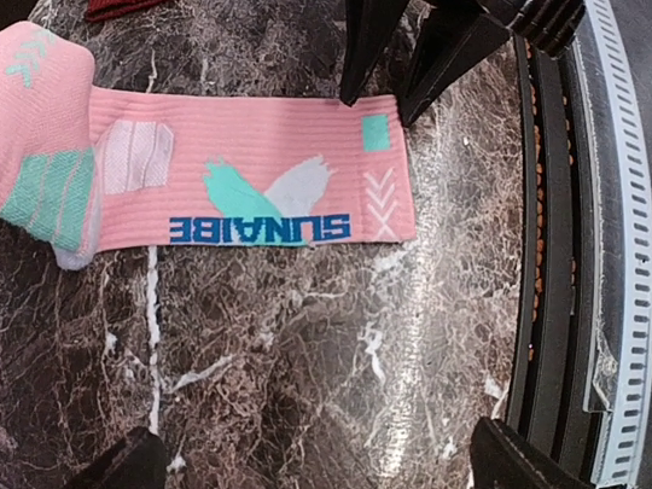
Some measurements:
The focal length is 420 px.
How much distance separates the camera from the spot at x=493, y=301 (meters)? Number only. 0.220
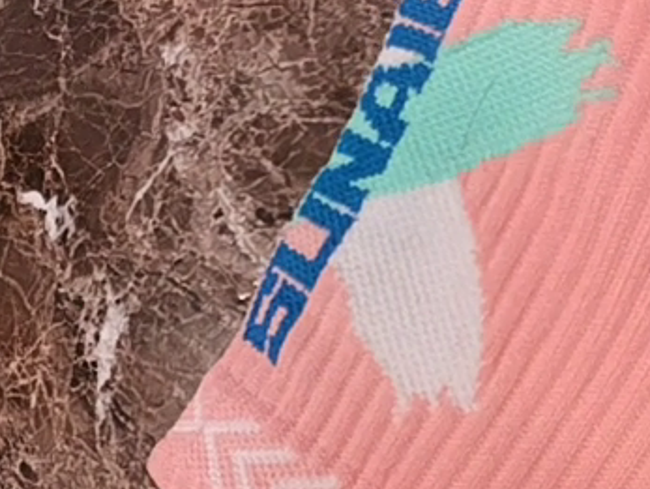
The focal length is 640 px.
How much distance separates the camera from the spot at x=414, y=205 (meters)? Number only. 0.109
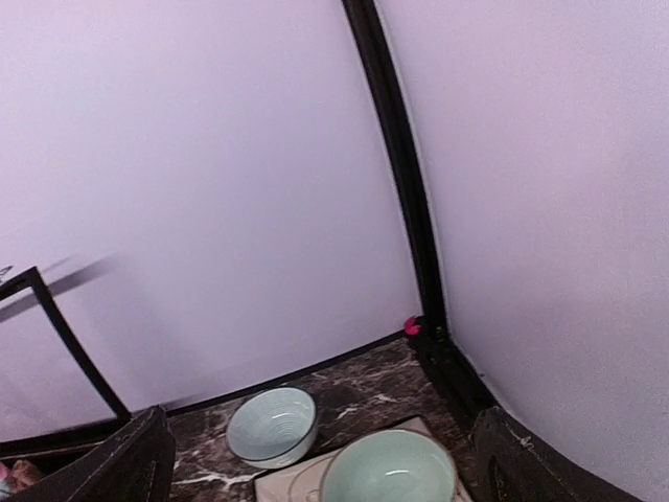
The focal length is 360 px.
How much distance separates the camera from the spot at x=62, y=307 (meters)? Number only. 0.417
